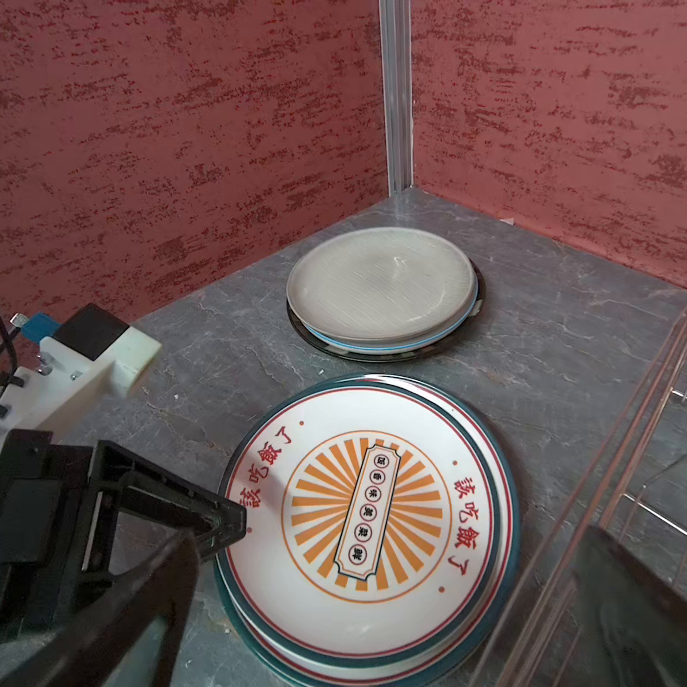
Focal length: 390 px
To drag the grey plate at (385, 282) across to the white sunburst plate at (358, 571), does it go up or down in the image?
Down
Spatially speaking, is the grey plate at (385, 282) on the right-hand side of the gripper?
Yes
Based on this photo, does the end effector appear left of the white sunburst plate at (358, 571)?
No
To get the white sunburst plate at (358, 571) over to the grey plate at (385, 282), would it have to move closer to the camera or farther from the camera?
Farther
